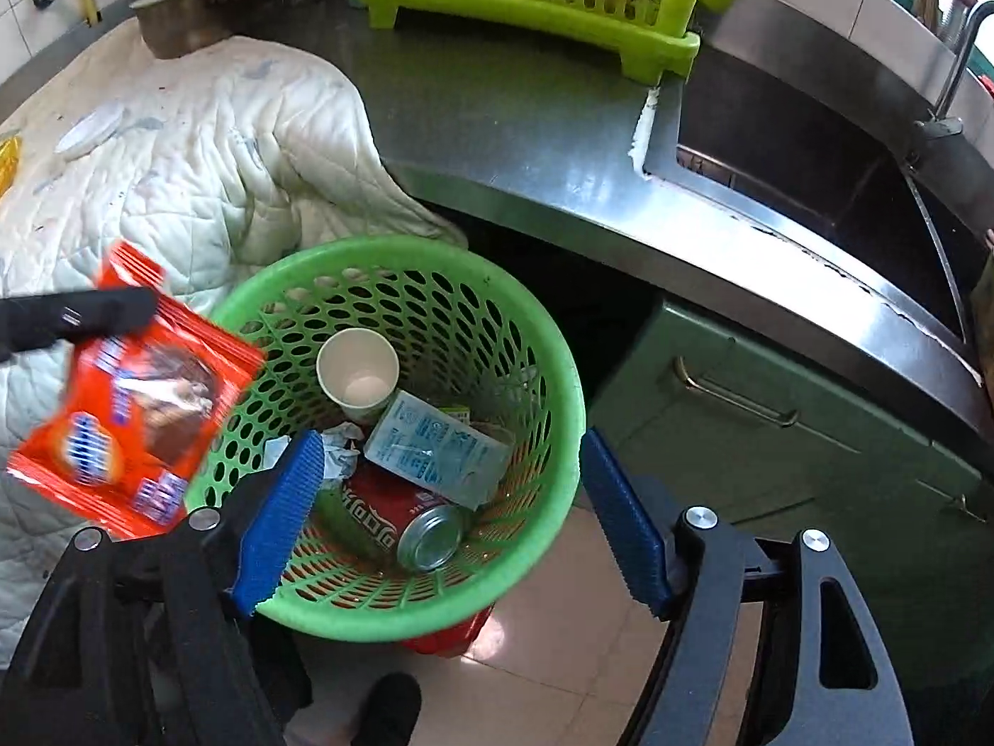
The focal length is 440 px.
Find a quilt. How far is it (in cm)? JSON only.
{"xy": [180, 170], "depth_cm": 27.2}
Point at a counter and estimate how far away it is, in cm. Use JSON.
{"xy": [520, 120], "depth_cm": 30.6}
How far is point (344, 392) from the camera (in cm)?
36.3
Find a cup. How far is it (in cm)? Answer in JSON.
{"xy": [357, 366], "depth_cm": 37.2}
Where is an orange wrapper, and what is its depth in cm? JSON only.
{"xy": [135, 397], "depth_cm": 13.7}
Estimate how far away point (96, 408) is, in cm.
12.6
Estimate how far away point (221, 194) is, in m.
0.283
